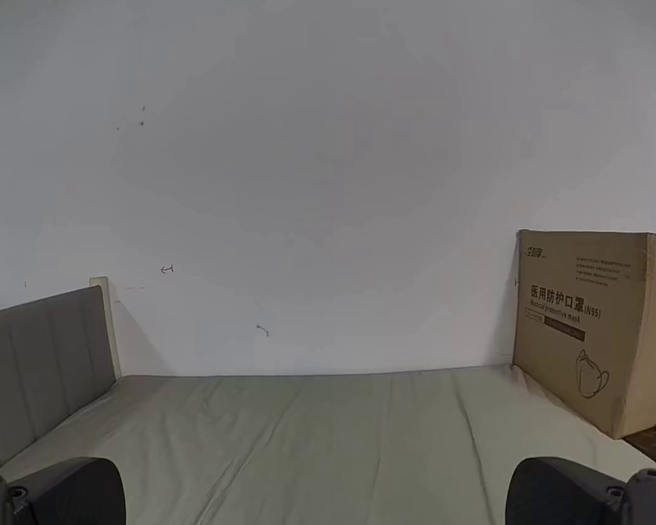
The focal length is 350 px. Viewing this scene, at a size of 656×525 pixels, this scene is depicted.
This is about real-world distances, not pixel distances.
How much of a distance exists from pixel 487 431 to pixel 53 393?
117.3cm

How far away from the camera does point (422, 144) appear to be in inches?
44.95

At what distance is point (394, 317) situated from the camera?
1.18 meters

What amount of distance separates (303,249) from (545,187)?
0.93m

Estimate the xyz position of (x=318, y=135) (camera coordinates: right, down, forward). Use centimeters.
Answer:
(-2.9, -42.5, 113.3)

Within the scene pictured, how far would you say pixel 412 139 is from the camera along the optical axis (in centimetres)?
113.9

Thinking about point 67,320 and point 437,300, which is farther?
point 437,300

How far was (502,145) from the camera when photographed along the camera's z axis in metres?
1.14

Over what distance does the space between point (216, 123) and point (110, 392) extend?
0.99 metres

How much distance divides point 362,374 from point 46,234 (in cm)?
135.2

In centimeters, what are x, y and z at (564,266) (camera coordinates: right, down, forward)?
(70.6, -0.5, 90.5)

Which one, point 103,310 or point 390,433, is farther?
point 103,310

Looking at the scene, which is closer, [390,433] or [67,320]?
[390,433]

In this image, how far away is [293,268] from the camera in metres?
1.16

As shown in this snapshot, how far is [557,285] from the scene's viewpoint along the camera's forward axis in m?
0.94

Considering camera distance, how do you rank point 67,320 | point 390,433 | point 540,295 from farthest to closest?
point 540,295 → point 67,320 → point 390,433

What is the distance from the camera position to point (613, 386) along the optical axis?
2.116 ft

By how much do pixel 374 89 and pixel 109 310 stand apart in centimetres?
123.2

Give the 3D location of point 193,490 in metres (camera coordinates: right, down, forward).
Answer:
(-0.256, 0.431, 0.544)

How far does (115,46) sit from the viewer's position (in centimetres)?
107.9

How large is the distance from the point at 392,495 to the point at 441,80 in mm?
1255

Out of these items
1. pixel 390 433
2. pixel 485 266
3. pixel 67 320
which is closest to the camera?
pixel 390 433

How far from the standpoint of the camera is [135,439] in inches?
27.76
